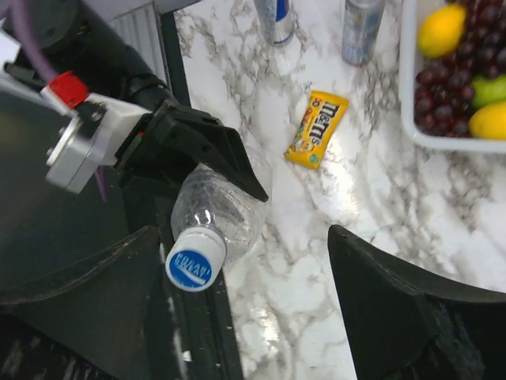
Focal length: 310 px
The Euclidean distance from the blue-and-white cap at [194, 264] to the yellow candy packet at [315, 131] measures 15 inches.
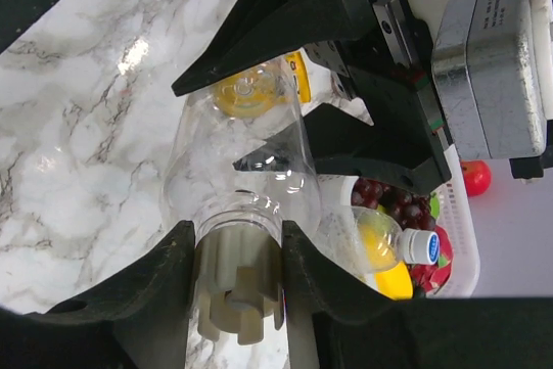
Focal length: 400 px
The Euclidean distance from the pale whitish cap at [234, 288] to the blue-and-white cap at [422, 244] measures 11 inches.
